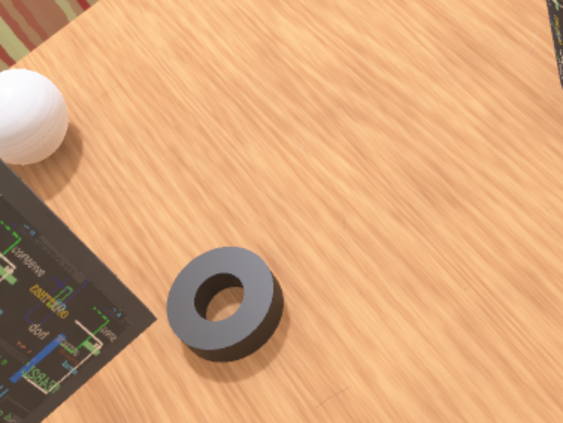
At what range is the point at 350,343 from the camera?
1.914ft

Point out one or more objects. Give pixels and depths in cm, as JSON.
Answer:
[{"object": "ball", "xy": [20, 115], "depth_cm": 69.0}]

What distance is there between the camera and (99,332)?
0.46 meters

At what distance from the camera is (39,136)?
2.296ft

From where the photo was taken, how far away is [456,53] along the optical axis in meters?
0.67

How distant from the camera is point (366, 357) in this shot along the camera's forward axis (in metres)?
0.57

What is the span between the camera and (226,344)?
587 millimetres

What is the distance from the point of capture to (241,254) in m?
0.62

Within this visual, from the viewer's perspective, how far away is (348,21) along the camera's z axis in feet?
2.33
